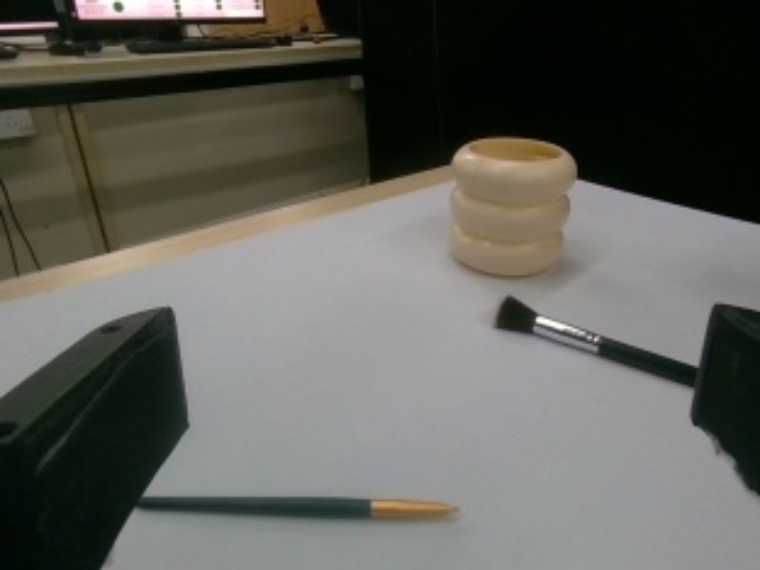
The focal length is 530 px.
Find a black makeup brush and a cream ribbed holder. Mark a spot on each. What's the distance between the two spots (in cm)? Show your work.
Black makeup brush: at (595, 342), depth ≈ 35.0 cm
Cream ribbed holder: at (510, 205), depth ≈ 41.7 cm
Offset in the image plane ≈ 10.9 cm
Depth offset = 41.7 - 35.0 = 6.7 cm
Distance = √(offset in the image plane² + depth offset²) = √(10.9² + 6.7²) = 12.8 cm
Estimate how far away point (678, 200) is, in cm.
104.8
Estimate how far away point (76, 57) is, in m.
1.418
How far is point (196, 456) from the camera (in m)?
0.272
